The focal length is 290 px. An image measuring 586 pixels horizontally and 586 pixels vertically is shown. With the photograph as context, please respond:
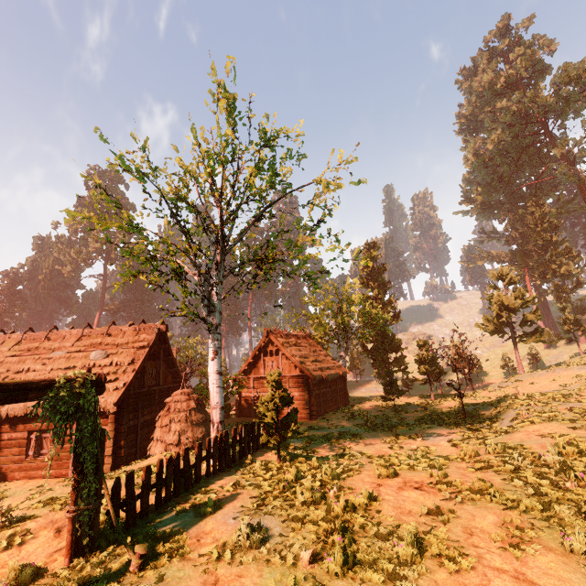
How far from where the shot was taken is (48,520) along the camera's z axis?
7.93 metres

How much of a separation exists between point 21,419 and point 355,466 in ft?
54.8

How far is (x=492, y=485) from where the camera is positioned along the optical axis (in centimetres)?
747

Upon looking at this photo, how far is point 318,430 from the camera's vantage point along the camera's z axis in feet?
66.3

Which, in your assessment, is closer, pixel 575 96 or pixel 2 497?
pixel 2 497

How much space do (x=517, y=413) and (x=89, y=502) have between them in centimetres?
1957

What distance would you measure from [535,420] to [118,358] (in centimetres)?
2172

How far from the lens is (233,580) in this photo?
16.3ft

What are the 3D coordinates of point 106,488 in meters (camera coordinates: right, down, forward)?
(-3.90, 4.09, 6.14)

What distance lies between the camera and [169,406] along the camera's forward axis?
15.7m

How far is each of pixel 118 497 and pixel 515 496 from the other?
30.6 feet

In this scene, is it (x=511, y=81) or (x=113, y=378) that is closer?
(x=113, y=378)

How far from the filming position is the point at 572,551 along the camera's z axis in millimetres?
4934

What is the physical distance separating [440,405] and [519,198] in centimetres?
4896

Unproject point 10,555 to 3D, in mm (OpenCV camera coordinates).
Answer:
(-6447, 5987, 6688)

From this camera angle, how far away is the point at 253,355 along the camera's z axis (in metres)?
28.3

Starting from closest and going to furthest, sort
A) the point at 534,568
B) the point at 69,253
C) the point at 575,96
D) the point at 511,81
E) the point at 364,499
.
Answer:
the point at 534,568, the point at 364,499, the point at 575,96, the point at 511,81, the point at 69,253

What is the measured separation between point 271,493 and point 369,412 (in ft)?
64.1

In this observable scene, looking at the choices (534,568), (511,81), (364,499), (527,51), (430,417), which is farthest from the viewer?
(511,81)

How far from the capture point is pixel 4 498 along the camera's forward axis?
40.4 ft

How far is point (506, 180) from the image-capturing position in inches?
2270

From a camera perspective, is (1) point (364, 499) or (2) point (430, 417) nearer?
(1) point (364, 499)

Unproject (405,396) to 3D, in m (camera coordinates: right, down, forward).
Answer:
(13.29, 12.21, 34.72)
